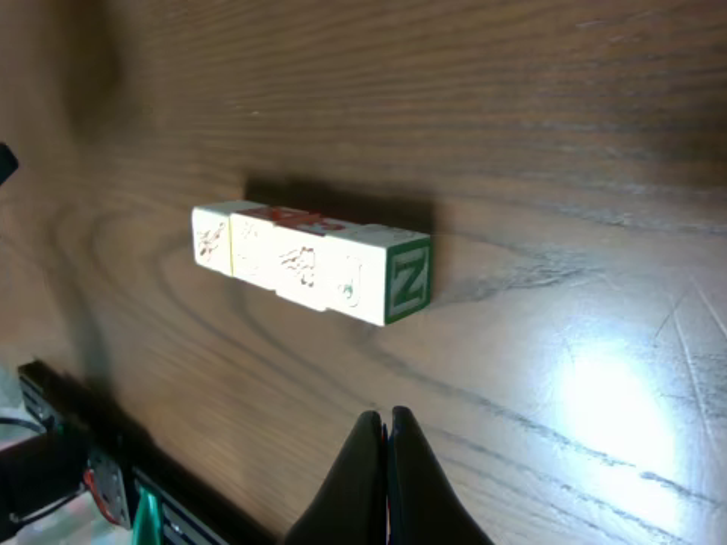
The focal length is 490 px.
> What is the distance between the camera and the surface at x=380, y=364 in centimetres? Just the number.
22.0
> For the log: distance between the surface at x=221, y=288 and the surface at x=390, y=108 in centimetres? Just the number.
15.9
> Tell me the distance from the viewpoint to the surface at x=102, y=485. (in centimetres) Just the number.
43.4
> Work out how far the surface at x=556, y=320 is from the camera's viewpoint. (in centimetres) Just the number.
16.1
